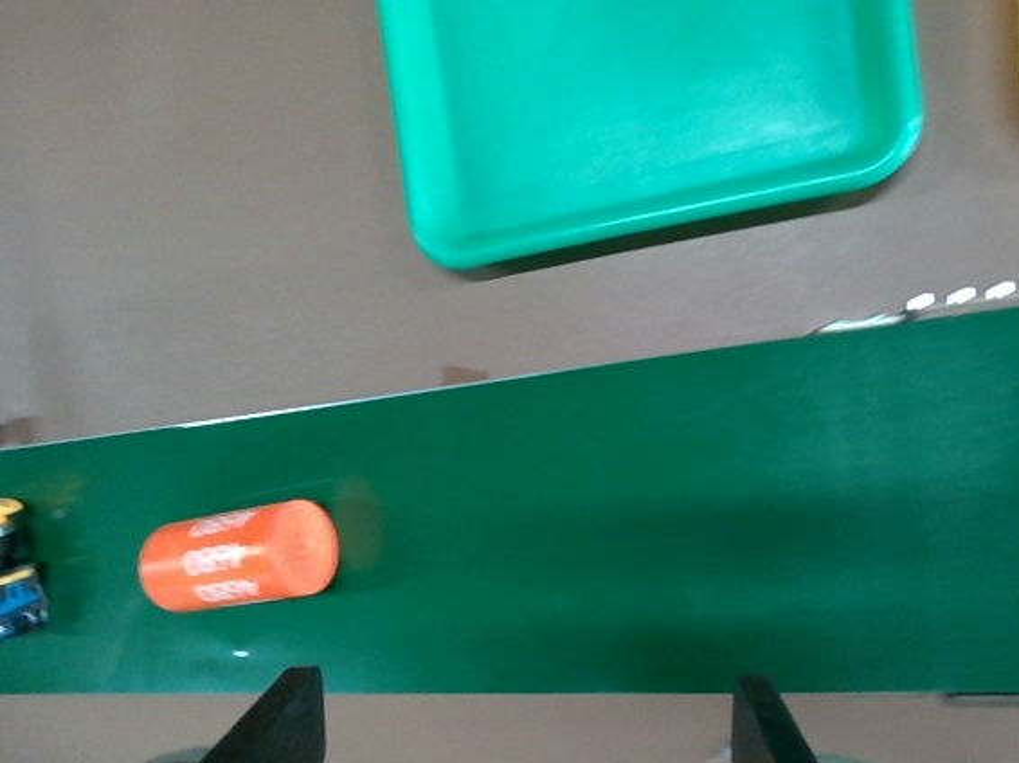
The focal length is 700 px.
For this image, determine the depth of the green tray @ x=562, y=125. 36.9 centimetres
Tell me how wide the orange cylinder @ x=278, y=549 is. 4.5 centimetres
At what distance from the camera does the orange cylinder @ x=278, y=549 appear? 33.6 centimetres
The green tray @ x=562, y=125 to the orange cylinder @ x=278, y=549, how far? 26.2 centimetres
